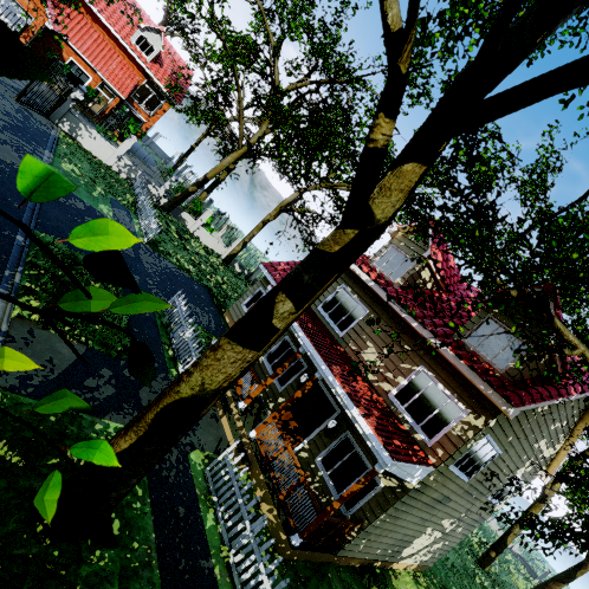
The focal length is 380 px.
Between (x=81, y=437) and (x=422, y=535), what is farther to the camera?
(x=422, y=535)

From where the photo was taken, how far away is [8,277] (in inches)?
364

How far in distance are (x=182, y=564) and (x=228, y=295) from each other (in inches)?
684

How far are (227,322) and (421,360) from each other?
1111 cm

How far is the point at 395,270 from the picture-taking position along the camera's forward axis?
45.1ft

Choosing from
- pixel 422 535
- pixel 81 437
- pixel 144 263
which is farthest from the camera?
pixel 144 263

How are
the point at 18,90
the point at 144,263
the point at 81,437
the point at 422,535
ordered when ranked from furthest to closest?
1. the point at 18,90
2. the point at 144,263
3. the point at 422,535
4. the point at 81,437

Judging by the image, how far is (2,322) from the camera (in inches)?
312

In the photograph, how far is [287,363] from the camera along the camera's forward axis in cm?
1164

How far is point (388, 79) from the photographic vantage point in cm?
581

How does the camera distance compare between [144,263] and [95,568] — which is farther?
[144,263]

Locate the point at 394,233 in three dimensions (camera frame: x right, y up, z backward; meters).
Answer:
(3.89, 2.32, -14.53)

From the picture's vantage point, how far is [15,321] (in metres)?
8.24

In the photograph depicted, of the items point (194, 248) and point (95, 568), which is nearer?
point (95, 568)

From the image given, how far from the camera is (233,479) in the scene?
817 centimetres

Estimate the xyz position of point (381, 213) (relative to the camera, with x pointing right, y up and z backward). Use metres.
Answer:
(1.33, 1.22, -5.75)

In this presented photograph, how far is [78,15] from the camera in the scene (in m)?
31.9

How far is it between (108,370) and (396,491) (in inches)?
305

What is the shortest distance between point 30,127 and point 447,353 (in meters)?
20.9

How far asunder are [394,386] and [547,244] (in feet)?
18.4

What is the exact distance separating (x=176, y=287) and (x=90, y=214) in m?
4.32

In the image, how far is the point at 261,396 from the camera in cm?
1404

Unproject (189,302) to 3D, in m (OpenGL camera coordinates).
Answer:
(-4.57, -0.39, -17.22)
